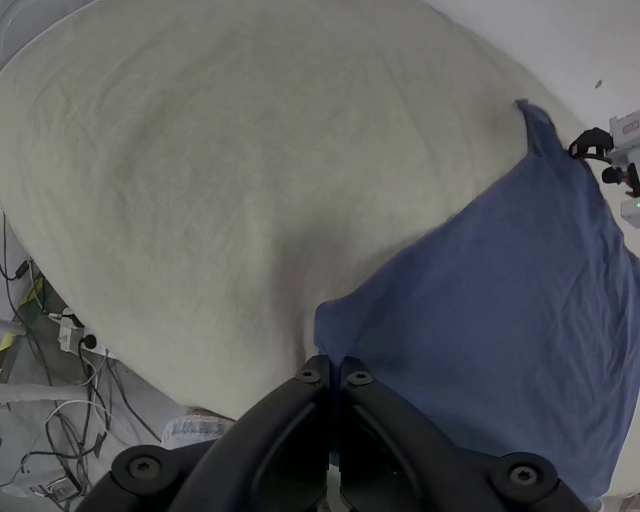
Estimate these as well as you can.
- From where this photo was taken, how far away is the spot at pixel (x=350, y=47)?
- 0.299 meters
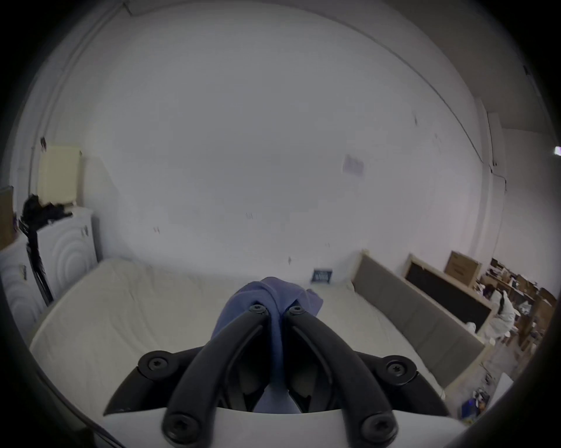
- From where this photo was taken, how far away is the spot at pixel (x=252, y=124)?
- 0.925 meters
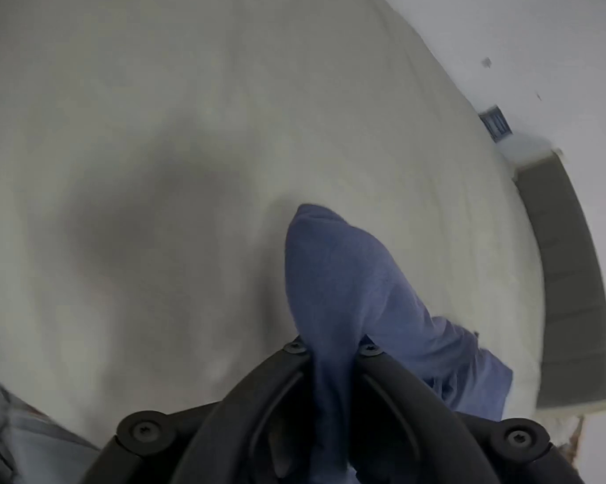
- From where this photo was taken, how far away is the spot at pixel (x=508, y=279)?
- 0.456 meters
